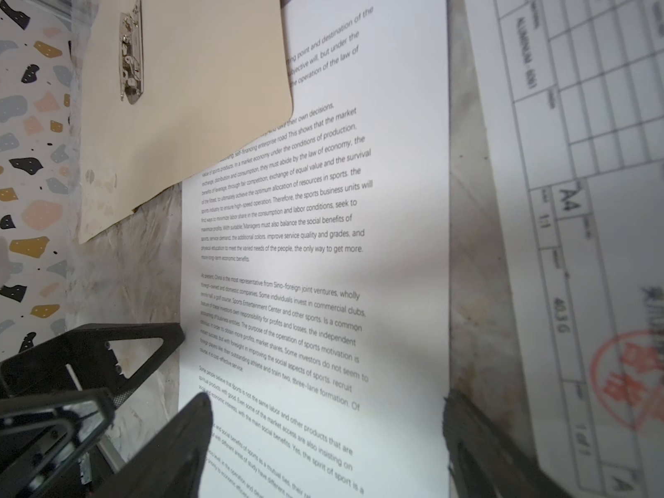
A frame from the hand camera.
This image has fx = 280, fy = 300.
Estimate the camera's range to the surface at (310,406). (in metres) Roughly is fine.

0.14 metres

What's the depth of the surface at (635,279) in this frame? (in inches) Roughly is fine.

3 inches

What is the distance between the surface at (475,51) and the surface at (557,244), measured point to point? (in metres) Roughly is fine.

0.06 metres

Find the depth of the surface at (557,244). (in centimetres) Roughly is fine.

8 centimetres

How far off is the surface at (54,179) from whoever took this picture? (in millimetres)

576 millimetres

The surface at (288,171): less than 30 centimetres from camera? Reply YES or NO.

YES

